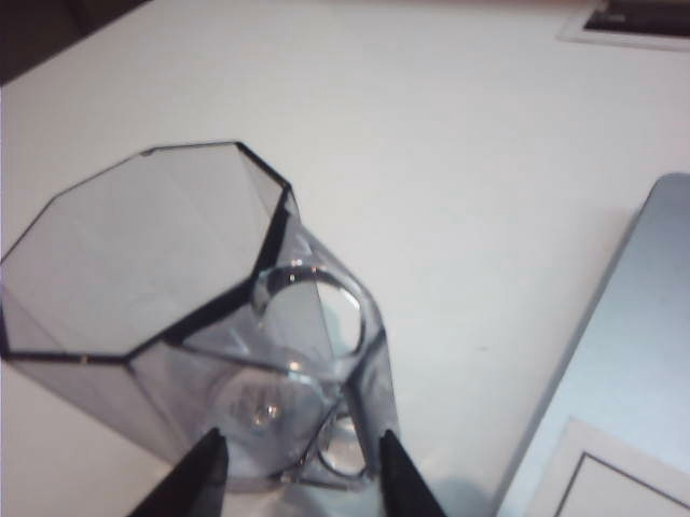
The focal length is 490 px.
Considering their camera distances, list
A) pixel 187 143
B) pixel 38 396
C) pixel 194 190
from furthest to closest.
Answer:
1. pixel 187 143
2. pixel 38 396
3. pixel 194 190

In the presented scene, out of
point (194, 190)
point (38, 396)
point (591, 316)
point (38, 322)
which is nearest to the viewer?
point (38, 322)

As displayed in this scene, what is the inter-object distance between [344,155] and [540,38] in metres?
0.18

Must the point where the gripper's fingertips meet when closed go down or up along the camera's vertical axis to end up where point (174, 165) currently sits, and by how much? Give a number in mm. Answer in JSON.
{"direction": "up", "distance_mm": 64}

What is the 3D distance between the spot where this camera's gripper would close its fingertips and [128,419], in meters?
0.06

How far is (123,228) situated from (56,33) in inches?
101.16

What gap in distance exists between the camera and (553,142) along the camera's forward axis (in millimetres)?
279

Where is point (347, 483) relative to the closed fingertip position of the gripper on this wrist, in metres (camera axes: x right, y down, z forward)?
(0.008, 0.043, 0.078)

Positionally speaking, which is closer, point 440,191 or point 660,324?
point 660,324

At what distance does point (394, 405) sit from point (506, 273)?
3.18 inches

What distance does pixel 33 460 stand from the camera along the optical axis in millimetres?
206

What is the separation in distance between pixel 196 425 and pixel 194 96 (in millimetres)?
345

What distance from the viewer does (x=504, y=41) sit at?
36.8 cm

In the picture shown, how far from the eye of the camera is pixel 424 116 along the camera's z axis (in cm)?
32.3

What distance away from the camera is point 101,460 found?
0.657 ft

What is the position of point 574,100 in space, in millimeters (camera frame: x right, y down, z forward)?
(136, -96, 301)

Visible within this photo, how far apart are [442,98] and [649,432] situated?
0.25 metres

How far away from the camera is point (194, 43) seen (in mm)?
493

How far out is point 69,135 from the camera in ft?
1.35

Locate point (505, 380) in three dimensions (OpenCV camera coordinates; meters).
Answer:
(0.059, 0.048, 0.189)

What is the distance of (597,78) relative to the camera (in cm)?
31.2

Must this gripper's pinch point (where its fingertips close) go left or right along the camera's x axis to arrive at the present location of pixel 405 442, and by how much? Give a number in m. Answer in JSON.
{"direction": "right", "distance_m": 0.029}

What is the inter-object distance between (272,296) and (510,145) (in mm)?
217

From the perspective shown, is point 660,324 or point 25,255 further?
point 660,324

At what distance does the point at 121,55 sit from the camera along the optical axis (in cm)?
51.2

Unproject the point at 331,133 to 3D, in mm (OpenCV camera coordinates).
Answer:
(-13, -84, 332)

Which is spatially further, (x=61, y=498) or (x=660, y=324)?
(x=61, y=498)
